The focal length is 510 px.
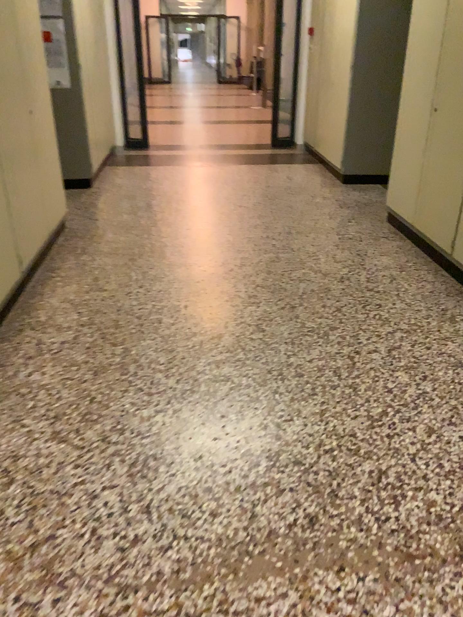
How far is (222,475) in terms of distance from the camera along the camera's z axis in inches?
71.2

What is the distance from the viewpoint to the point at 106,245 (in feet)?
12.7

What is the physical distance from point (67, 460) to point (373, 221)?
3.40 m

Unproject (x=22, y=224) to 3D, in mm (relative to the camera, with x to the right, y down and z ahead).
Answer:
(-1169, -435, 2875)

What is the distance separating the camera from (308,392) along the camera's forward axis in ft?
7.38

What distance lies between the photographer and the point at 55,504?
1688 mm

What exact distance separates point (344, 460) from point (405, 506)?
0.86ft

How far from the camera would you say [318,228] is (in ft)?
13.9

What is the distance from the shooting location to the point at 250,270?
3469mm

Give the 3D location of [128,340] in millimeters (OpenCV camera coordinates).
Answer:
(-529, 196, 2645)

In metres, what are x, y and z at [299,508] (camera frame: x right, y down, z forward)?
(0.22, 0.68, 1.68)

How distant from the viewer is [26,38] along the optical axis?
3145 mm

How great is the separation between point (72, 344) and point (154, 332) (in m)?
0.42

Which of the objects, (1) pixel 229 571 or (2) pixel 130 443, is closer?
(1) pixel 229 571

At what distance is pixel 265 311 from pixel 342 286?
60 centimetres

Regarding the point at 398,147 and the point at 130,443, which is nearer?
the point at 130,443

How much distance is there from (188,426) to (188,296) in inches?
46.8

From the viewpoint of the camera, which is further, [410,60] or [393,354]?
[410,60]

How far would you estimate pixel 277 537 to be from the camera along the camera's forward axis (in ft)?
5.17

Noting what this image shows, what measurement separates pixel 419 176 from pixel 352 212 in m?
1.10

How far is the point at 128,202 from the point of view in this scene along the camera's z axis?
4848 mm

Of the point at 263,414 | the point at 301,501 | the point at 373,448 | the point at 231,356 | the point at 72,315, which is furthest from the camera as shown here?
the point at 72,315

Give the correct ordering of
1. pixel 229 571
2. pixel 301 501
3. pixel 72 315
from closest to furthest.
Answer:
pixel 229 571, pixel 301 501, pixel 72 315
